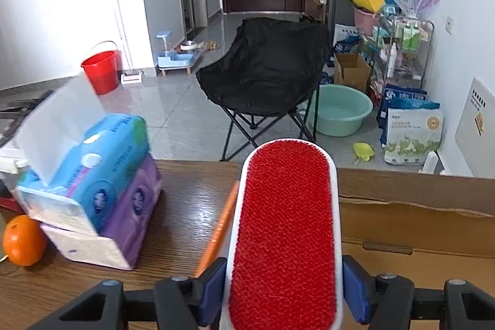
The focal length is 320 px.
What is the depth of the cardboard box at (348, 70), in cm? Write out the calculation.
Physical span ≈ 22.8 cm
Edges: (334, 67), (369, 75)
Span in the image = √((369 − 334)² + (75 − 67)²) = 36 px
Depth = focal length × physical span / span in the image = 320 × 22.8 / 36 = 202.7 cm
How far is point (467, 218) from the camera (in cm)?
28.8
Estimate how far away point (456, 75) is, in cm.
130.4
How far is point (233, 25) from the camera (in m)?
3.48
